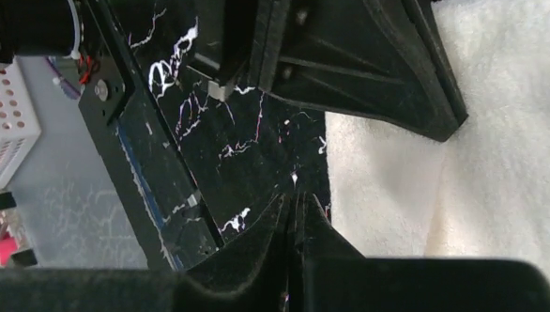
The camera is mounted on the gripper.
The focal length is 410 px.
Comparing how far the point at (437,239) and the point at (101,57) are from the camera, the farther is the point at (101,57).
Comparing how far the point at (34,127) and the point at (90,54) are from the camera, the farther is the point at (34,127).
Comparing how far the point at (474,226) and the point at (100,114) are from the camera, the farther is the point at (100,114).
